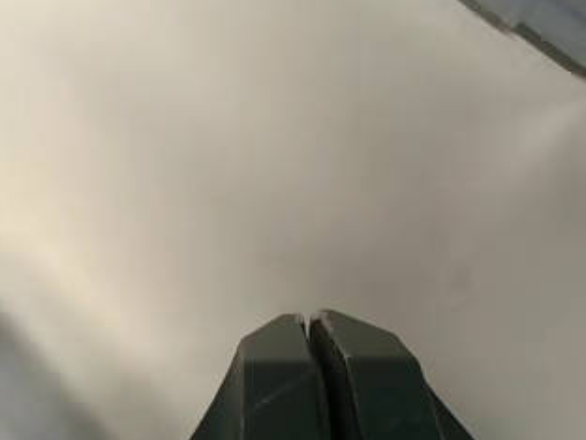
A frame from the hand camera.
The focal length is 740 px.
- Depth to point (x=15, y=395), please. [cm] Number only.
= 10.5
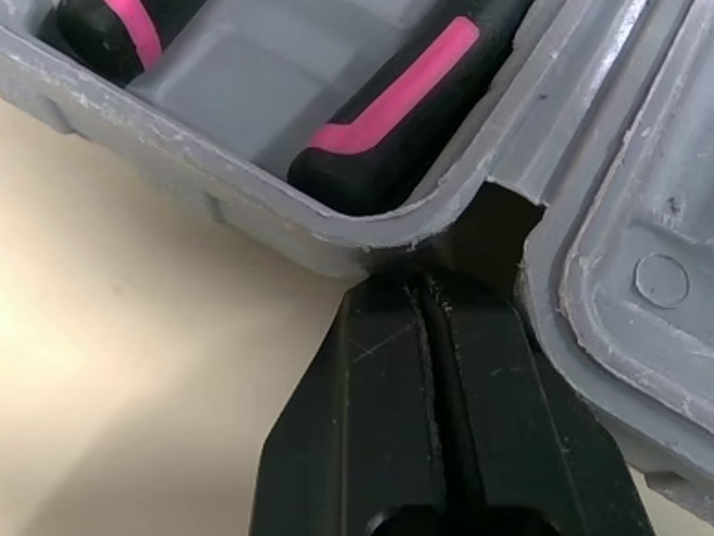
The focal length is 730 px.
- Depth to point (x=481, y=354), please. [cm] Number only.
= 7.5
